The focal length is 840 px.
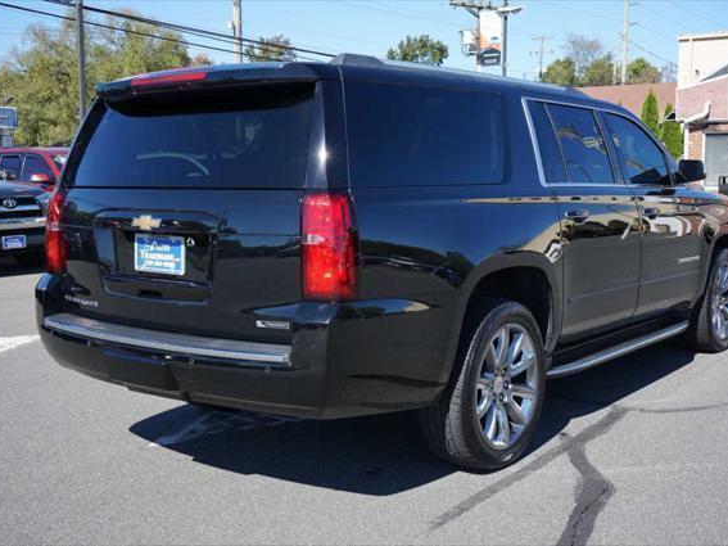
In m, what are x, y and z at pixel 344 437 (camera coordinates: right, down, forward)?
(-0.11, 0.97, 4.92)

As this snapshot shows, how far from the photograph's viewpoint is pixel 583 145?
5.33m

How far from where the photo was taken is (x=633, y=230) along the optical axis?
549cm

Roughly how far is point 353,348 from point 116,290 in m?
1.30

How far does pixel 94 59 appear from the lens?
57.7 m

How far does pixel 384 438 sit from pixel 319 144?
6.63ft

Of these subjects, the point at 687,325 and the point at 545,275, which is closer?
the point at 545,275

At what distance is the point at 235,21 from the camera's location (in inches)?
1103

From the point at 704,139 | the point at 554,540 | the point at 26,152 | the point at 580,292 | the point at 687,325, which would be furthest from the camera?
the point at 704,139

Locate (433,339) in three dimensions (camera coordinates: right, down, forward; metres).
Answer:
(0.32, 0.31, 3.85)

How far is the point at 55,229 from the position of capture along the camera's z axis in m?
4.42

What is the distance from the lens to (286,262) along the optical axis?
3.56 m

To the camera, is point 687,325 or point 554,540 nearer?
point 554,540

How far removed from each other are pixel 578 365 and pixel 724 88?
26.0m

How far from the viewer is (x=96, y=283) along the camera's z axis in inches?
164

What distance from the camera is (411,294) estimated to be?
3751 millimetres

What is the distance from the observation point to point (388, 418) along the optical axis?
5.28 metres

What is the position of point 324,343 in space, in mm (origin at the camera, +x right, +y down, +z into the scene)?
(-165, 292, 3460)

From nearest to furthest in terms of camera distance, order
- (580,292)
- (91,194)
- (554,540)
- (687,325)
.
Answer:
(554,540) → (91,194) → (580,292) → (687,325)

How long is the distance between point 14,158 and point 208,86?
44.2 feet

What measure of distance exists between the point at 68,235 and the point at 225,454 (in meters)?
1.45

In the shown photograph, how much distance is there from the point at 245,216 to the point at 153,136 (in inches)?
32.5

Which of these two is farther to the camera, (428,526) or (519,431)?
(519,431)
